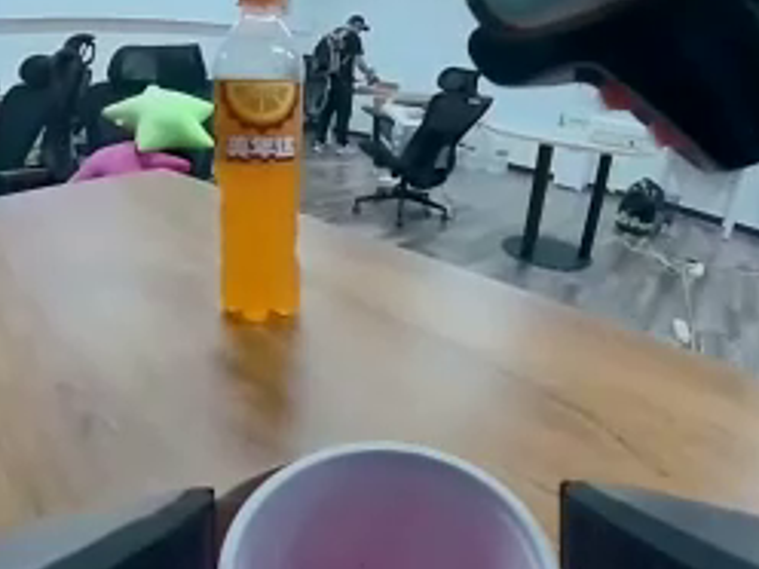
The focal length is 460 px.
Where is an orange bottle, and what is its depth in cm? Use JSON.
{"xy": [258, 71], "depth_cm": 27.5}
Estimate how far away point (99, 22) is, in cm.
432.2
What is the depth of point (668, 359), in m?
0.343
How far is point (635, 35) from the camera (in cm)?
13.1
